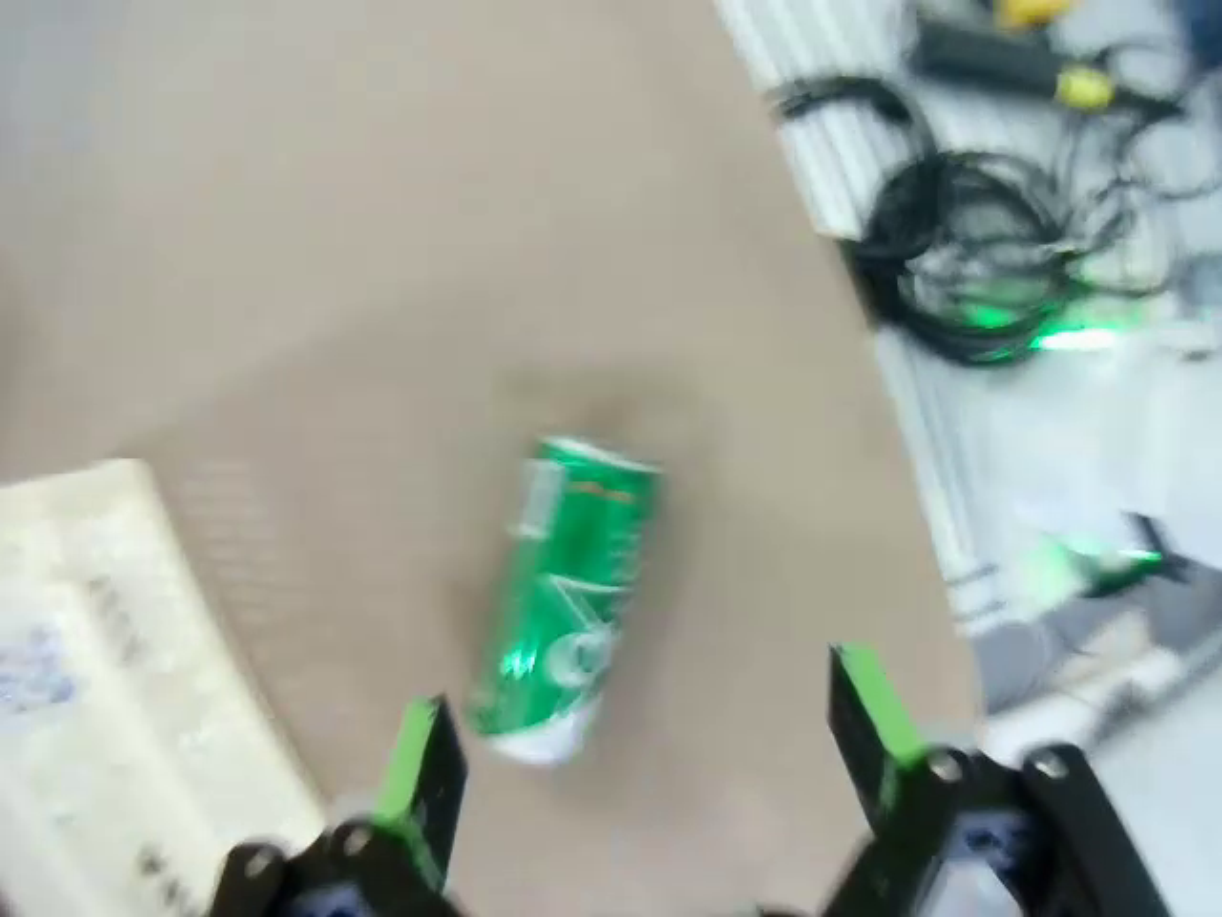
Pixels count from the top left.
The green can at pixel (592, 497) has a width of 5 cm.
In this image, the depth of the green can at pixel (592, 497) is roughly 26 cm.
